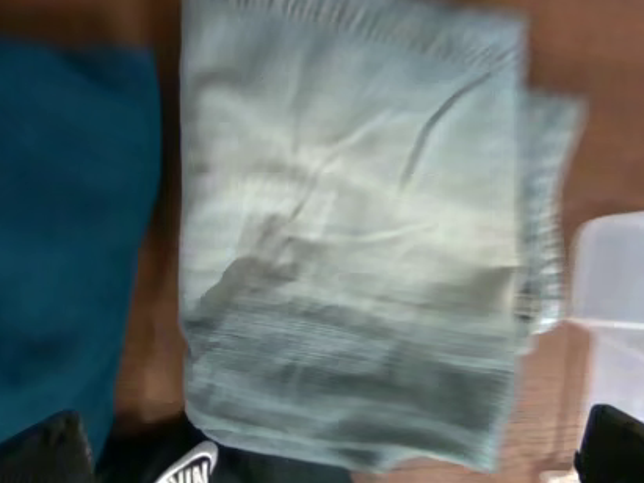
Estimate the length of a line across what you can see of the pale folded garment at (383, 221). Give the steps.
Real span ~ 20.7 cm
Edge pixels: (182, 220), (554, 223)
Apparent span = sqrt((554 - 182)**2 + (223 - 220)**2) = 372 px
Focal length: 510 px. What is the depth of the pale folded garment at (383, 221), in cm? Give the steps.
Depth = focal length * real span / apparent span = 510 * 20.7 / 372 = 28.4 cm
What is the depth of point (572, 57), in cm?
32.1
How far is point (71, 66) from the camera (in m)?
0.224
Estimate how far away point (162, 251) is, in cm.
28.5
